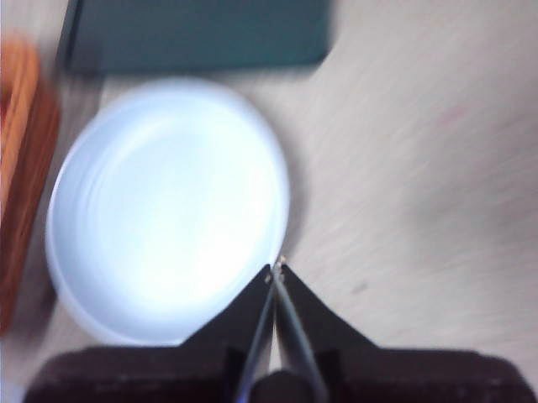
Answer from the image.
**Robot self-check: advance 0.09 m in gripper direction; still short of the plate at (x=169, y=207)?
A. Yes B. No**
A

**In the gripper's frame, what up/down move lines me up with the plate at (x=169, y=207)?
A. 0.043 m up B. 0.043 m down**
B

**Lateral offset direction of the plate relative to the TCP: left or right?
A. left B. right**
A

